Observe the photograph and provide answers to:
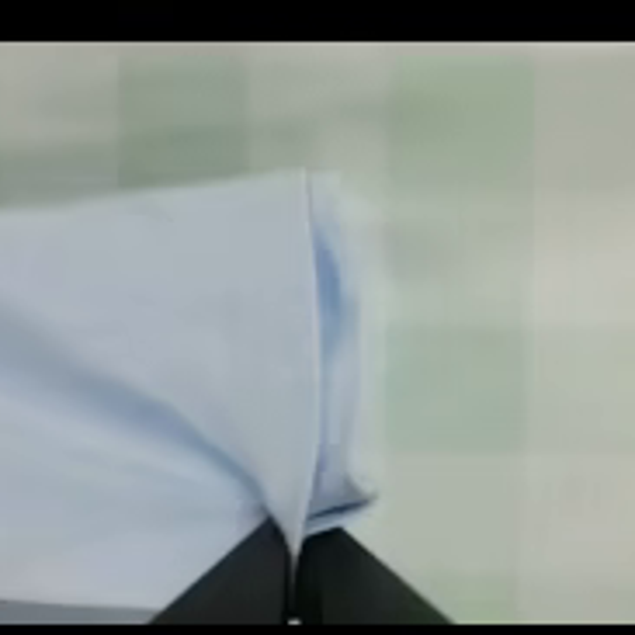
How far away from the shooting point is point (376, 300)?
0.770ft

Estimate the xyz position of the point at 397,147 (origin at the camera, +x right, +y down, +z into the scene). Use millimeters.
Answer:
(22, -48, 229)

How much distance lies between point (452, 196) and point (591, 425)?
77 mm

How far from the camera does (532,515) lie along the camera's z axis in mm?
234

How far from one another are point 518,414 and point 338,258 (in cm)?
6.9

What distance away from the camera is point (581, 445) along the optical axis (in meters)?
0.231

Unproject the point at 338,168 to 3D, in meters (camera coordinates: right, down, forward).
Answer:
(0.006, -0.043, 0.231)

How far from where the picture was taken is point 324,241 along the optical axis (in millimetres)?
233

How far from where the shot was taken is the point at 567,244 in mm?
226

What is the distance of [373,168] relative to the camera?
0.755 ft

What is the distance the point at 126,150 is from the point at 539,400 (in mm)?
141

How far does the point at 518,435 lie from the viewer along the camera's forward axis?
23.2 cm

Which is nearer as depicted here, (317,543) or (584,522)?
(317,543)

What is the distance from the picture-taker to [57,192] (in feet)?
0.792

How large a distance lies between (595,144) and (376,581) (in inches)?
5.44

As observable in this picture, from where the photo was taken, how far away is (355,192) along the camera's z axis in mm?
232

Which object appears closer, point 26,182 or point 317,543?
point 317,543

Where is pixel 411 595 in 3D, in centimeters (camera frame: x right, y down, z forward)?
(1.7, 5.0, 14.1)

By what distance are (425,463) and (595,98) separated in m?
0.111

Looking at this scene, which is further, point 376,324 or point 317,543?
point 376,324
